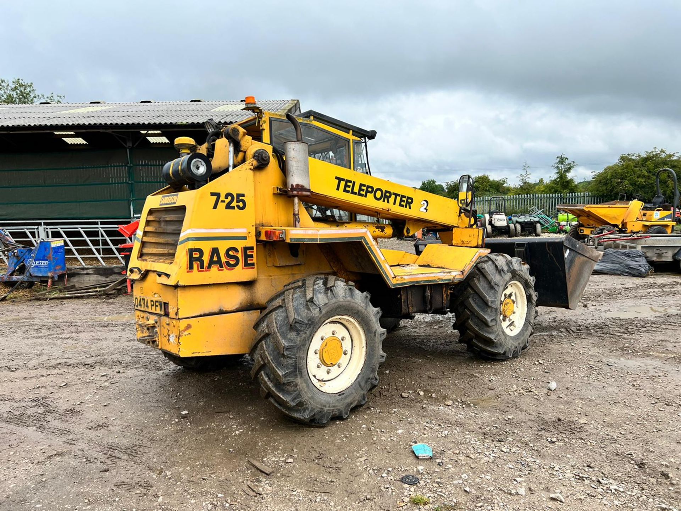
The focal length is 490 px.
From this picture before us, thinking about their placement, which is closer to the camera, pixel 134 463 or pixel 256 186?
pixel 134 463

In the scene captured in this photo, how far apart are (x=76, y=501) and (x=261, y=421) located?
1390mm

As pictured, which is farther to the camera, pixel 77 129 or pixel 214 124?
pixel 77 129

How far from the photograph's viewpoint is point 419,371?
16.5 ft

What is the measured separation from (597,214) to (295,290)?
14.1m

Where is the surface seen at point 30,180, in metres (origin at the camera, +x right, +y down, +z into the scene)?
(-9.68, -2.35, 15.32)

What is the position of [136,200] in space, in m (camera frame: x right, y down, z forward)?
(-6.19, -1.66, 14.90)

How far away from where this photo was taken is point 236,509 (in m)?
2.79

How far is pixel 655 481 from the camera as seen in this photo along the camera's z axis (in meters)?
2.94

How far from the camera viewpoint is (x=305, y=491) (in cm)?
295

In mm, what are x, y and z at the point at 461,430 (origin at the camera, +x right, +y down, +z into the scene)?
(905, 1301, 3658)

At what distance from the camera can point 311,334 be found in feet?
11.7

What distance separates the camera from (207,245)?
11.8 feet

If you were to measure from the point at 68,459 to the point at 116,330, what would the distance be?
3.96m

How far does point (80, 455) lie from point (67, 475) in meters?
0.26

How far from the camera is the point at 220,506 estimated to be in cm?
282

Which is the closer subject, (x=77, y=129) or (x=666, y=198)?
(x=77, y=129)

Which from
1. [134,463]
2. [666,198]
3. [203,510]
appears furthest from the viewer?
[666,198]

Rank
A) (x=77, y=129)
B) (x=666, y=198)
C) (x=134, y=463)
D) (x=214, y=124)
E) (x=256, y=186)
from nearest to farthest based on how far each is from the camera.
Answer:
(x=134, y=463)
(x=256, y=186)
(x=214, y=124)
(x=77, y=129)
(x=666, y=198)

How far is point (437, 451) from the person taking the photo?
336 centimetres

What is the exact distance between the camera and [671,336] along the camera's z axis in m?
6.14

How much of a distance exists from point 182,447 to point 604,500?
2.74 meters

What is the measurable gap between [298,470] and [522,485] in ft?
4.52
